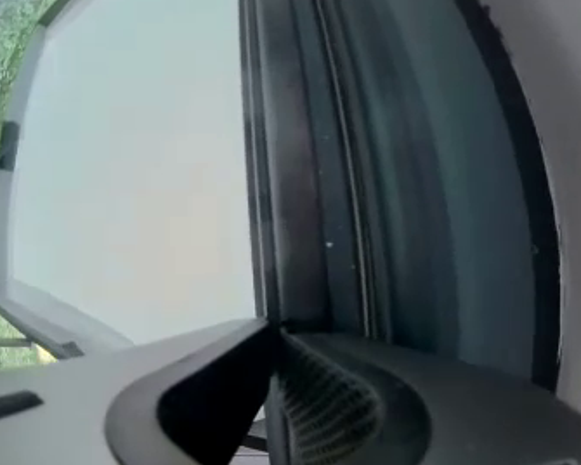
Q1. Between the point at (207, 301) and the point at (71, 13), what's the distance, in millimeters? No need to be exact. Tell me briefly.
A1. Just about 814 millimeters.

Q2. So which is further, the point at (71, 13) or the point at (130, 37)? Tell me briefly.
A2. The point at (71, 13), I'd say.

Q3. Depth estimate for the point at (160, 113), please. Measure in millimeters. No need to be exact. Answer in a sentence.
A3. The point at (160, 113) sits about 274 millimeters away.

Q4. Depth estimate for the point at (148, 23), please. Measure in millimeters. No need to be exact. Tell me briefly.
A4. Close to 292 millimeters.

